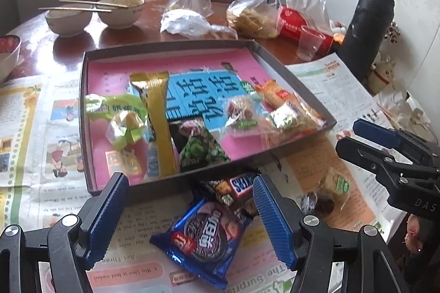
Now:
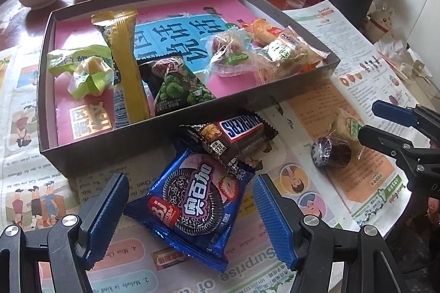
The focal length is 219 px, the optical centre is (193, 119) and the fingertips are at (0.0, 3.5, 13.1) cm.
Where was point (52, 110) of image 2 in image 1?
[90, 151]
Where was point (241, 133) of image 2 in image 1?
[245, 188]
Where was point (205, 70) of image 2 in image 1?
[220, 129]
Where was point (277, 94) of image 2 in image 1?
[278, 153]
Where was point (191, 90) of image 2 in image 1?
[209, 150]
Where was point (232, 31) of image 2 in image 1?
[245, 97]
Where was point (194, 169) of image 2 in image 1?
[208, 214]
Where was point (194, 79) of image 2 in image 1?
[212, 140]
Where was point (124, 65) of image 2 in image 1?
[159, 127]
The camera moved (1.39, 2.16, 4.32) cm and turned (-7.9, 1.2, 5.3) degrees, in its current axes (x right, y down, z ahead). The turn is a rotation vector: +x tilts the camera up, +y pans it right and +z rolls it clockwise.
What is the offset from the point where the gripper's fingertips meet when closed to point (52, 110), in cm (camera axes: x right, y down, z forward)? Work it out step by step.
In image 1: (90, 151)
Lens distortion: too large to triangulate
Depth ≈ 15.4 cm
Right of the camera ≈ -11.7 cm
Down from the camera ≈ -0.7 cm
Offset = (right, down, depth) - fingertips = (-11.7, -0.7, 15.4) - (0.0, 3.5, 13.1) = (-11.7, -4.2, 2.3) cm
Is that point where the fingertips would close? no
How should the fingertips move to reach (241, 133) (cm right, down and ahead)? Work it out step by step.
In image 1: (245, 188)
Lens distortion: too large to triangulate
Depth ≈ 14.1 cm
Right of the camera = (x - centre x) · depth / focal length = (241 - 193) · 14.1 / 219 = 3.1 cm
Down from the camera = (y - centre y) · depth / focal length = (133 - 119) · 14.1 / 219 = 0.9 cm
Offset = (right, down, depth) - fingertips = (3.1, 0.9, 14.1) - (0.0, 3.5, 13.1) = (3.1, -2.6, 1.0) cm
Is that point where the fingertips would close? no
